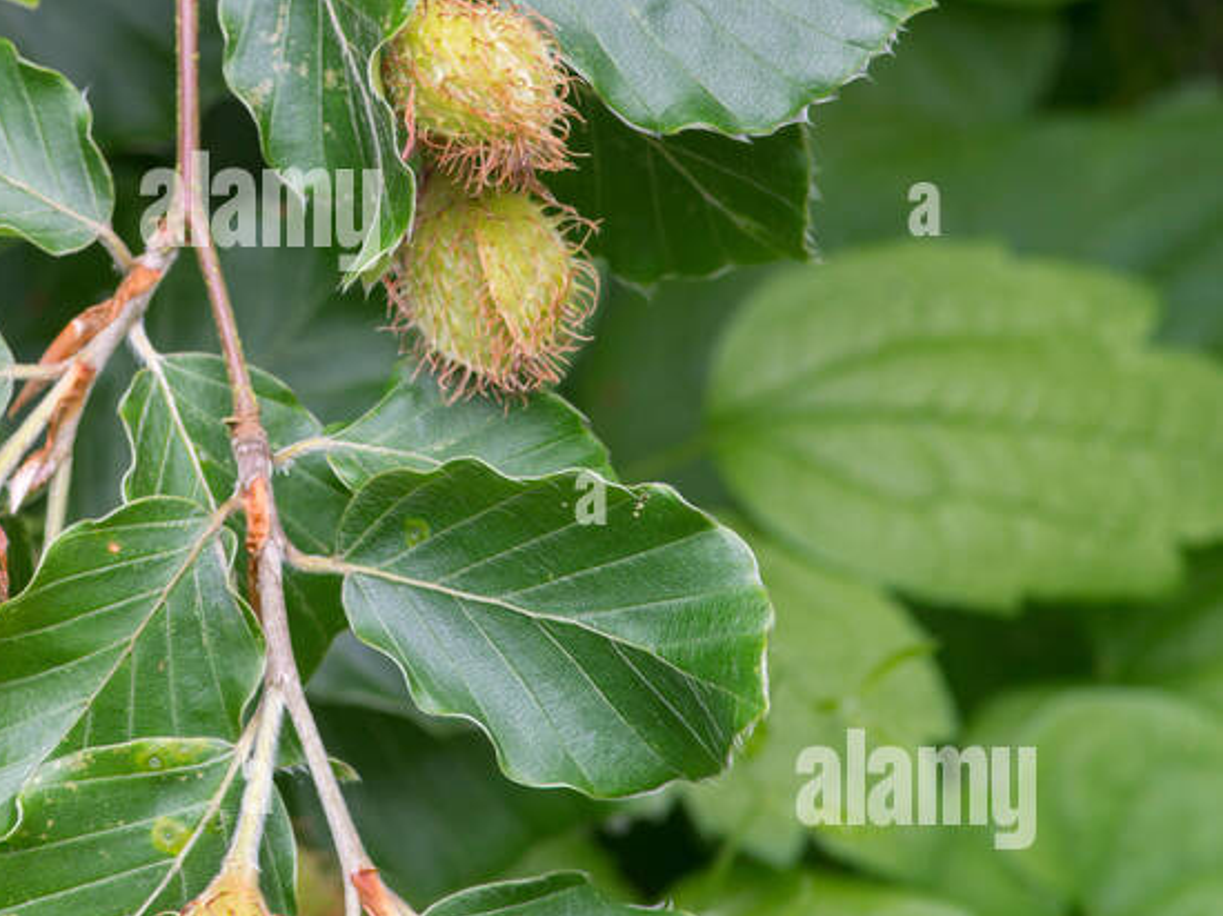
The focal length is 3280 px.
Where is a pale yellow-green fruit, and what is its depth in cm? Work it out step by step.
Pixel: (492, 285)
Edge pixels: (439, 178), (539, 387)
Apparent size = √((539 − 439)² + (387 − 178)²) = 232 px
True size ≈ 2.5 cm
Distance = focal length × true size ÷ apparent size = 3280 × 2.5 ÷ 232 = 35.3 cm
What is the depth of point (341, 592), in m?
0.356
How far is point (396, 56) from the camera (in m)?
0.346
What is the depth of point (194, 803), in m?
0.334
